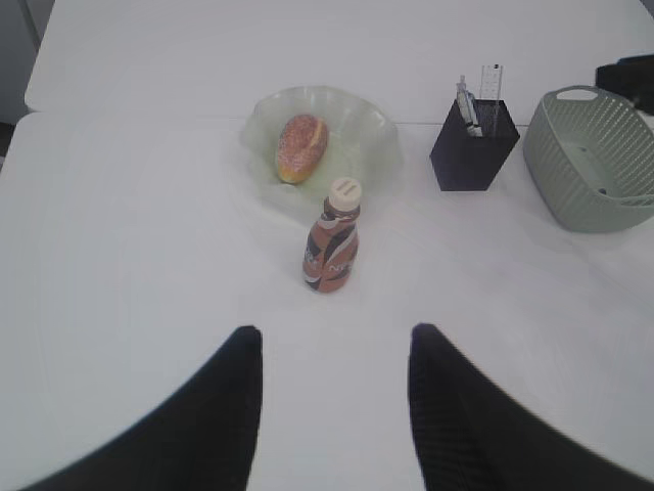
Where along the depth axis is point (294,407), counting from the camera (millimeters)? 519 mm
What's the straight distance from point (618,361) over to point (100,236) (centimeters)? 63.0 cm
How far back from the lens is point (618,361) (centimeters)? 59.6 cm
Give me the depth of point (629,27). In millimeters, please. 1042 mm
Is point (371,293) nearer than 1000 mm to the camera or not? yes
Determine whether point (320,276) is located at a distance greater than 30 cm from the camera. yes
